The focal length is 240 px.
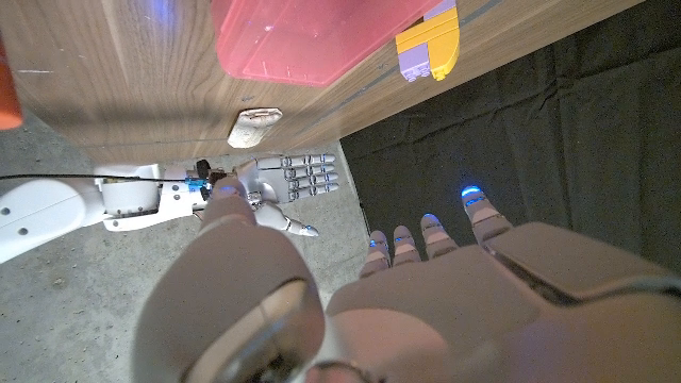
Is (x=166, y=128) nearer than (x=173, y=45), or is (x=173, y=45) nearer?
(x=173, y=45)

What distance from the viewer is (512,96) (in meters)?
0.565

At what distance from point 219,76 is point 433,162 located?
662mm

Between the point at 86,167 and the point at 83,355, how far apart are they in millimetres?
451

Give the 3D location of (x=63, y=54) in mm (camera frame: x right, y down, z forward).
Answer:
(-263, -129, 223)

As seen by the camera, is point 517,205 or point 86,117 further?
point 517,205

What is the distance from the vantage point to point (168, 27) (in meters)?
0.215

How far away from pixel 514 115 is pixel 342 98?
1.405 ft

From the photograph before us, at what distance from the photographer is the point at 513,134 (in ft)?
1.936

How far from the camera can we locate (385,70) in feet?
1.330

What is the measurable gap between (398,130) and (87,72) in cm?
76.7

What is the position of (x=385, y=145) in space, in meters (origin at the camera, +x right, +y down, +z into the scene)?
(0.171, -0.207, 0.912)

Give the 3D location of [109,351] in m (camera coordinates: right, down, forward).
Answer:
(-0.629, 0.368, 0.637)

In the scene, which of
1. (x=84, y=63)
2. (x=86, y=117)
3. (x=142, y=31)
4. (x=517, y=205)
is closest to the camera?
(x=142, y=31)

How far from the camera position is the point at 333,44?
245mm

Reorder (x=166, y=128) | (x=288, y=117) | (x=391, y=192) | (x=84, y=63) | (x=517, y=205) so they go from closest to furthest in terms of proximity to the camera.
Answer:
(x=84, y=63)
(x=166, y=128)
(x=288, y=117)
(x=517, y=205)
(x=391, y=192)

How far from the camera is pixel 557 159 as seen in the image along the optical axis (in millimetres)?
544

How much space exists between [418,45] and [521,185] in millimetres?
537

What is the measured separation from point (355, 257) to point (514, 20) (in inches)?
38.25

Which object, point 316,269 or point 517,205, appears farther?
point 316,269

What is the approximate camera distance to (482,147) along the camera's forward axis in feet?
2.144

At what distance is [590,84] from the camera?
469mm

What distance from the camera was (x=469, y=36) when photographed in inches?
13.79
